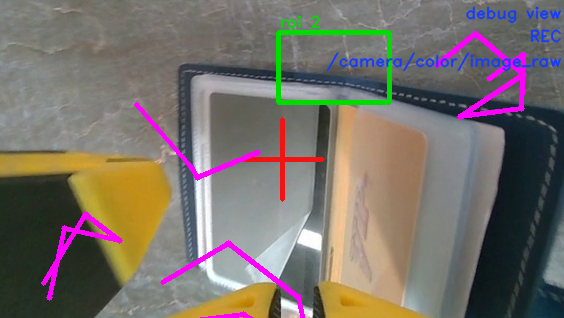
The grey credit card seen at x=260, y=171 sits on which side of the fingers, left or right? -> Left
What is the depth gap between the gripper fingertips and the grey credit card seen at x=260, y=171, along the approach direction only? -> 7.2 cm
